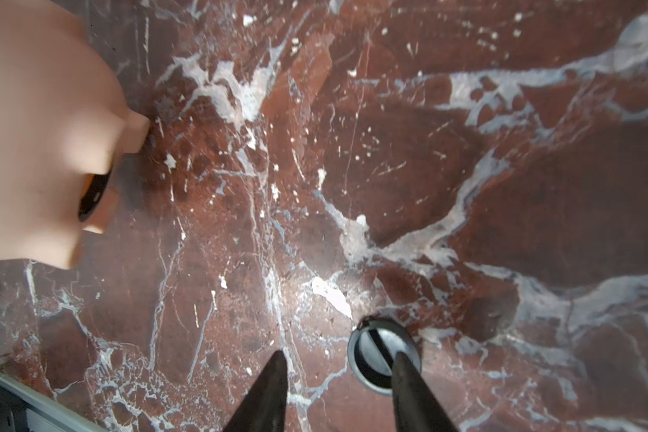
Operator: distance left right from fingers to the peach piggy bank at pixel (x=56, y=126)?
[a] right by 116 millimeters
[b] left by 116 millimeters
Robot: b
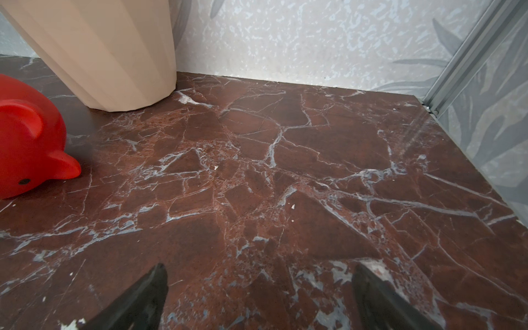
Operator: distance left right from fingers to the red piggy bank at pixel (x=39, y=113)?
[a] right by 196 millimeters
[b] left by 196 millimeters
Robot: b
